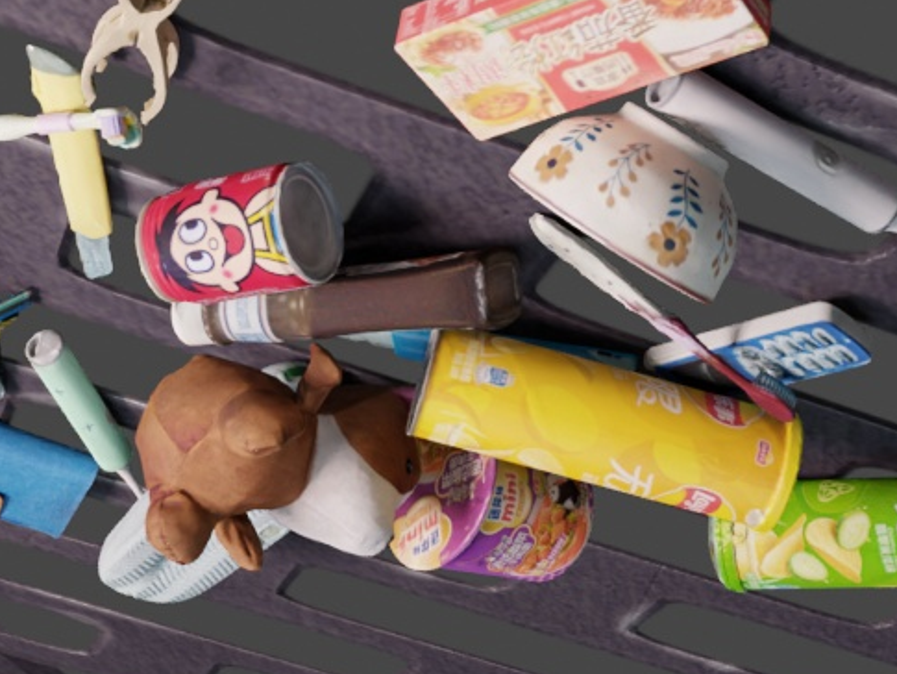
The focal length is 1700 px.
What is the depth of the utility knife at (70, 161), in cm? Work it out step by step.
Opposite edges: (40, 47), (105, 277)
True span across the line of sight ≈ 13.0 cm
Span in the image = sqrt((105 - 40)^2 + (277 - 47)^2) = 239 px
Depth = focal length * true span / span in the image = 1700 * 13.0 / 239 = 92.5 cm
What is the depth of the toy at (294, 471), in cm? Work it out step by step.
Opposite edges: (138, 457), (419, 457)
True span across the line of sight ≈ 16.3 cm
Span in the image = 419 - 138 = 281 px
Depth = focal length * true span / span in the image = 1700 * 16.3 / 281 = 98.6 cm
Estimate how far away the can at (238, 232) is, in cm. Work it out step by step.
Opposite edges: (137, 256), (341, 219)
True span across the line of sight ≈ 11.1 cm
Span in the image = sqrt((341 - 137)^2 + (256 - 219)^2) = 207 px
Depth = focal length * true span / span in the image = 1700 * 11.1 / 207 = 91.2 cm
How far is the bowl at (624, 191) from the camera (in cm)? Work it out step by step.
Opposite edges: (532, 139), (732, 267)
True span across the line of sight ≈ 11.2 cm
Span in the image = sqrt((732 - 532)^2 + (267 - 139)^2) = 237 px
Depth = focal length * true span / span in the image = 1700 * 11.2 / 237 = 80.3 cm
